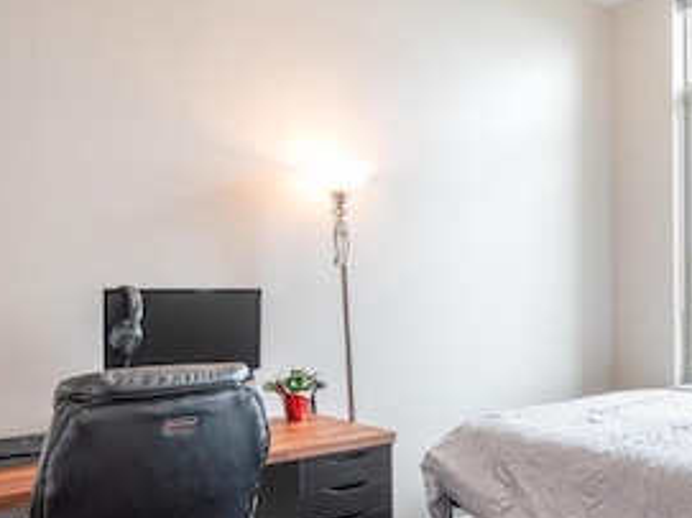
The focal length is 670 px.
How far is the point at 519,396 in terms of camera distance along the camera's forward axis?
3.75 meters

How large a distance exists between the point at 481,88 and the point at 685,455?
2339mm

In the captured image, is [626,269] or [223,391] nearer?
[223,391]

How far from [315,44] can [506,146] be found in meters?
1.24

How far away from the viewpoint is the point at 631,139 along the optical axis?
4133 mm

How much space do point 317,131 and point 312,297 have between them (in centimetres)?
76

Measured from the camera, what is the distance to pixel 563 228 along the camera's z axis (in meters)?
4.00

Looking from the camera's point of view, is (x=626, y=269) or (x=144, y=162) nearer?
(x=144, y=162)

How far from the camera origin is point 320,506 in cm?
238

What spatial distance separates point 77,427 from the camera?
5.09ft

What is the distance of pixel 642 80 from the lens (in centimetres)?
408

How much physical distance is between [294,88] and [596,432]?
6.58 ft

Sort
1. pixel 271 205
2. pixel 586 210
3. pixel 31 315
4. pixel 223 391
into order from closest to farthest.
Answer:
pixel 223 391 < pixel 31 315 < pixel 271 205 < pixel 586 210

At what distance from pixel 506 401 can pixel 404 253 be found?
1.08m

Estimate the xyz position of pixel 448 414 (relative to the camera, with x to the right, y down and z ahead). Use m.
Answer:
(0.57, 0.84, 3.48)

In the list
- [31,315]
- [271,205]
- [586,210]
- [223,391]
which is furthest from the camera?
[586,210]

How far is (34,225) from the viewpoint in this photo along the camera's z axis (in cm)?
264

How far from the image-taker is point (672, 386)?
12.3 ft

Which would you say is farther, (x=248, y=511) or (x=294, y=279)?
(x=294, y=279)

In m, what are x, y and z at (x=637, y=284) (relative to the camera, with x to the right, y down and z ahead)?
(1.91, 0.16, 4.04)

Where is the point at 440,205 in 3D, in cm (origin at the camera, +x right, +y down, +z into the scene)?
(53, -28, 353)

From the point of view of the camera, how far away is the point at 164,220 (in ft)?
9.41

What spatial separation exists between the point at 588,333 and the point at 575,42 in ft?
6.18
